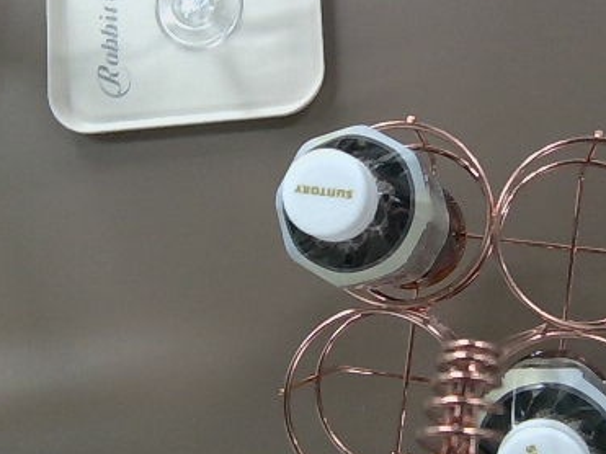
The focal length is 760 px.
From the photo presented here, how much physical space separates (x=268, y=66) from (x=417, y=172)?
336 millimetres

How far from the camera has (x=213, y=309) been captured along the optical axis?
1.920 feet

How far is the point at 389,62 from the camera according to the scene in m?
0.57

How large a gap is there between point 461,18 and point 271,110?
0.516 feet

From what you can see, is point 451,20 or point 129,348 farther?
point 129,348

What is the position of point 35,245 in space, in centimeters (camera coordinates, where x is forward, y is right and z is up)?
(62.4, -21.0, -1.5)

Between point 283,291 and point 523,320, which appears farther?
point 283,291

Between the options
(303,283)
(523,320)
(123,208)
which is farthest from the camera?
(123,208)

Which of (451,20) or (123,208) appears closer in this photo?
(451,20)

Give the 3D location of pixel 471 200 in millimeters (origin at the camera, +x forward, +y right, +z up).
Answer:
(543, 122, 20)

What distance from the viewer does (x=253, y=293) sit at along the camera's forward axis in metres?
0.58

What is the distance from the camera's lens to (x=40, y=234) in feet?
2.05

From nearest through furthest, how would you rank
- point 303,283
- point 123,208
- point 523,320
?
point 523,320
point 303,283
point 123,208

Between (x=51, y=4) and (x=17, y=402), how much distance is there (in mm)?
317

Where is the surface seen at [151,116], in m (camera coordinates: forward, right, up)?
(0.606, -0.118, 0.086)

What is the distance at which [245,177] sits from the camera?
0.59 m

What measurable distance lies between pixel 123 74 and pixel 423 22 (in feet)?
0.79

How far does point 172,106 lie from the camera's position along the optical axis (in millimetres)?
603

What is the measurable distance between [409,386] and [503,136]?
19.4cm

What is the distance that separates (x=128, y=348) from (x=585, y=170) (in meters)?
0.37

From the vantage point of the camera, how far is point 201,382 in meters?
0.58

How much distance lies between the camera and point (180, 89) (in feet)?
1.98

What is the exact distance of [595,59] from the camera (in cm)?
52.9
